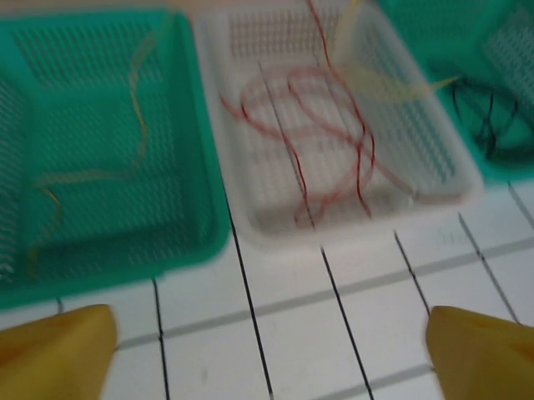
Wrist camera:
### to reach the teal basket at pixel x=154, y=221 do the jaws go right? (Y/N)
N.

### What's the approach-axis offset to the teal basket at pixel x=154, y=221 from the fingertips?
11.0 in.

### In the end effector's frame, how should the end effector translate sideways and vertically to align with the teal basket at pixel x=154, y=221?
5.4 in to the left, then 5.0 in down.

